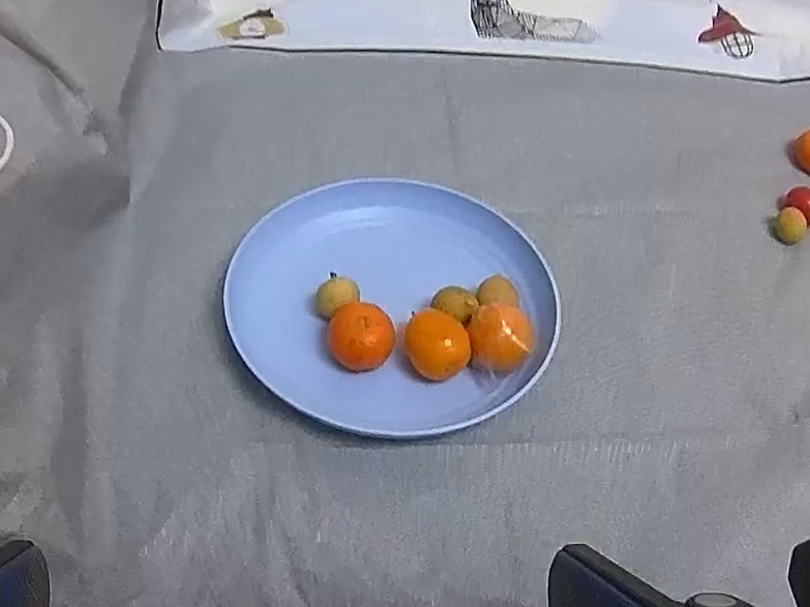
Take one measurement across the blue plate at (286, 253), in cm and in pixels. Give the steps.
True span ≈ 19.7 cm
Edges: (221, 284), (558, 334)
Apparent span = √((558 − 221)² + (334 − 284)²) = 341 px
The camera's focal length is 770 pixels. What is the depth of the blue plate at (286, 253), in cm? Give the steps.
Distance = focal length × true span / apparent span = 770 × 19.7 / 341 = 44.5 cm
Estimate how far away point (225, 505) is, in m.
0.39
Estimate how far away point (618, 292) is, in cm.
46.9
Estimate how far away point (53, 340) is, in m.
0.41
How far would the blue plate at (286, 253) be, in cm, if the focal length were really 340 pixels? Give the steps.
Distance = focal length × true span / apparent span = 340 × 19.7 / 341 = 19.6 cm
